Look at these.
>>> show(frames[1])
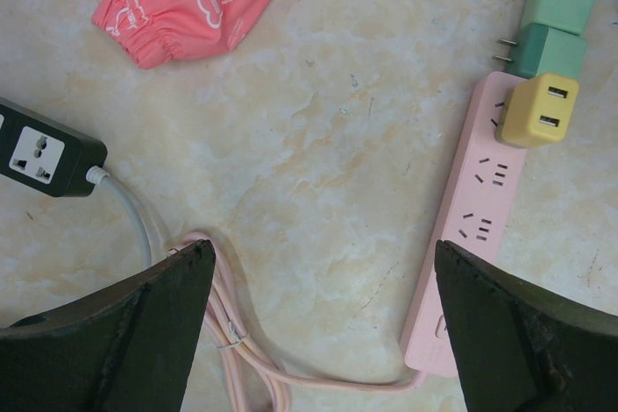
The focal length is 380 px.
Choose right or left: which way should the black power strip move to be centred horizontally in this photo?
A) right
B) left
A
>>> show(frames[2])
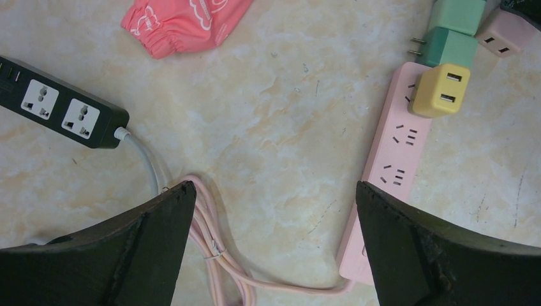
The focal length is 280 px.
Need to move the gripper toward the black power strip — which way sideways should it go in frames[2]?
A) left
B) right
A
